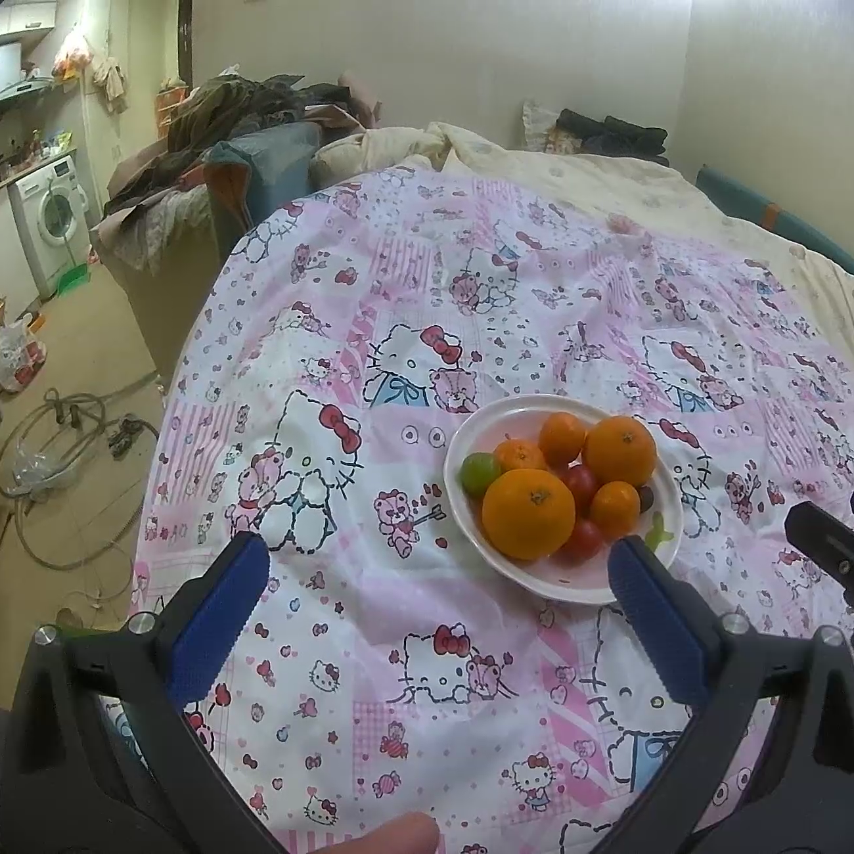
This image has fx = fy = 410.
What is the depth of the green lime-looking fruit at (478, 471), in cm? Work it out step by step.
True size ~ 3.4 cm
Opposite edges: (463, 490), (492, 454)
Apparent size = sqrt((492 - 463)**2 + (490 - 454)**2) = 46 px
Depth = focal length * true size / apparent size = 410 * 3.4 / 46 = 30.3 cm
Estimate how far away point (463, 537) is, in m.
0.271
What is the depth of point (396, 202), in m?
0.616
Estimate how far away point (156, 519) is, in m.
0.277
